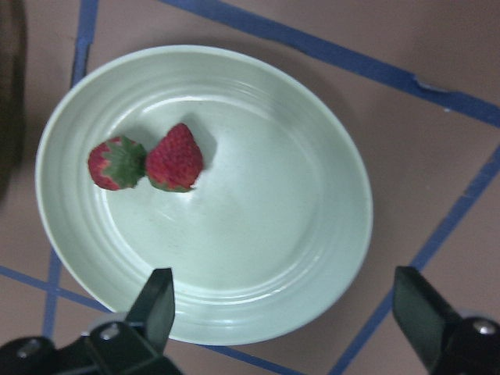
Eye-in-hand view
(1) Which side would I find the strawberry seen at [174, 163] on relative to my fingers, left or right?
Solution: left
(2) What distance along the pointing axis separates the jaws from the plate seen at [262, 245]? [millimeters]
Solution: 78
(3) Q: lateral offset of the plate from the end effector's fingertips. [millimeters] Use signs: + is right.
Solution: -9
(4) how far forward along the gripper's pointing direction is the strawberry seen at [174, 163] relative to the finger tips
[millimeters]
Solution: 43
